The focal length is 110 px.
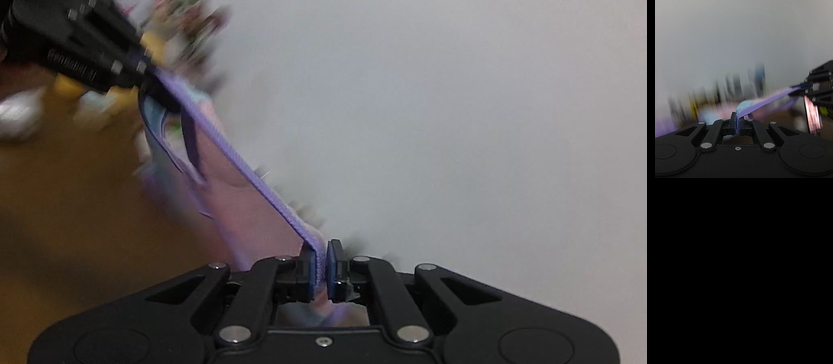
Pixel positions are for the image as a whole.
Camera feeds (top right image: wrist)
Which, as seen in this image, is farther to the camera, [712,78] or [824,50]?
[824,50]

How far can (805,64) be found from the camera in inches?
39.09

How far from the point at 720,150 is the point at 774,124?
0.06 metres

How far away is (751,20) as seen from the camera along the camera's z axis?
67.7cm

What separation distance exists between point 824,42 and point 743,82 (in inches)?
43.76

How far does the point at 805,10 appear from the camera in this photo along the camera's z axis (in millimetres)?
781

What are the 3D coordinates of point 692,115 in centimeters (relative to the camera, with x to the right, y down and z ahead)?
(-30.5, 15.9, 57.7)

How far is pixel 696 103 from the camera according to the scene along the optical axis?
63.2cm

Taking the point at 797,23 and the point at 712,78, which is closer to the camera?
the point at 712,78

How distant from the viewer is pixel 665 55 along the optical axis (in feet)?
1.76

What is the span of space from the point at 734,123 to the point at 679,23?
736 mm

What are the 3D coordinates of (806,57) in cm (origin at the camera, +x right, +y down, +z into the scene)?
(67.3, -32.8, 97.2)

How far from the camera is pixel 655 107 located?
1.926 ft

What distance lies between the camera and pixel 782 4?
27.53 inches

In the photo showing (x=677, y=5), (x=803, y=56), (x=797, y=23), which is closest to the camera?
(x=677, y=5)

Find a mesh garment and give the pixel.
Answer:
[747,105]

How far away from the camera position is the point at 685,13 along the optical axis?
0.50 m

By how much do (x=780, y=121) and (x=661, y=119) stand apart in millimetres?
590
